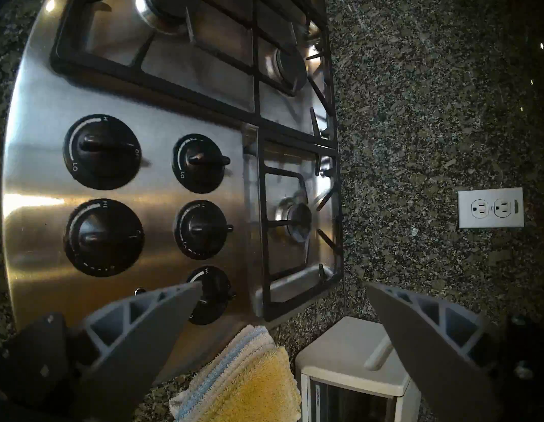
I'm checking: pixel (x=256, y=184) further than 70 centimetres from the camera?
no
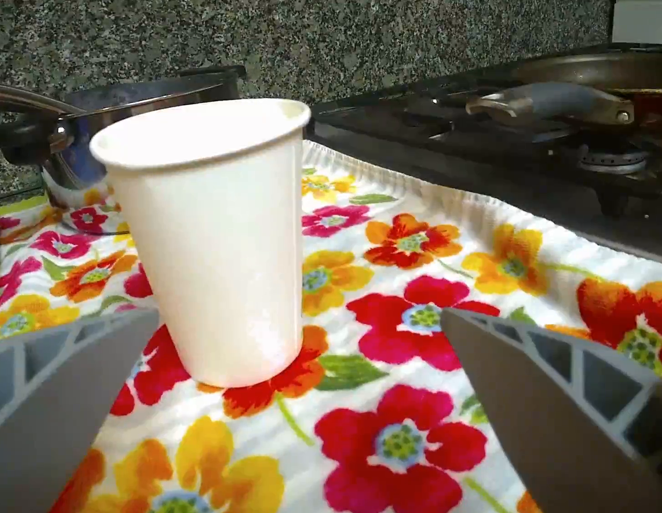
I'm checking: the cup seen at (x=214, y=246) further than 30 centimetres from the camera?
no
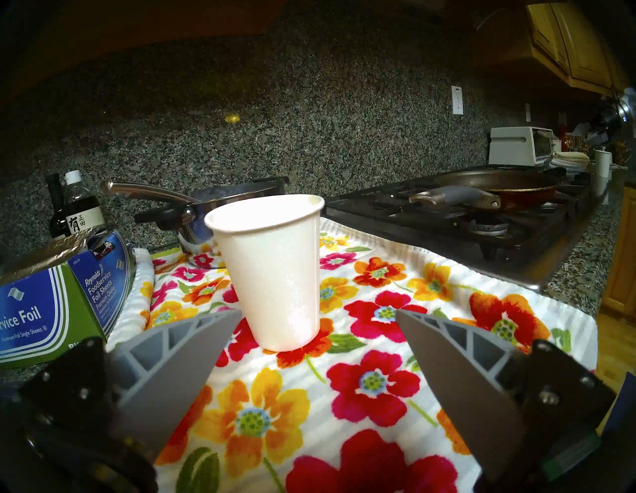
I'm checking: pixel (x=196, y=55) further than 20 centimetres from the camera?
yes
